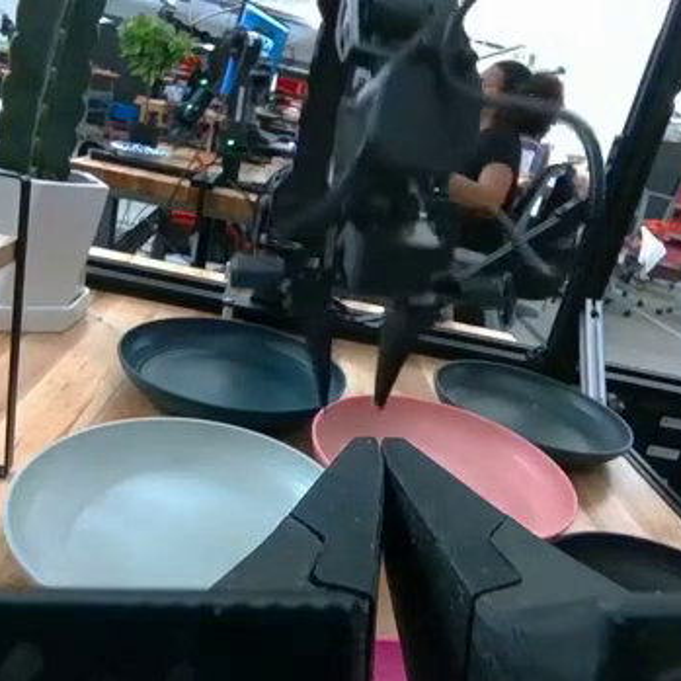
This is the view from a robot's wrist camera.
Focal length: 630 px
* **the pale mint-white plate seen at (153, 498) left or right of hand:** left
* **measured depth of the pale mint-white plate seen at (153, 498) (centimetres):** 40.7
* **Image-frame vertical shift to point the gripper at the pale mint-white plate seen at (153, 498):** down
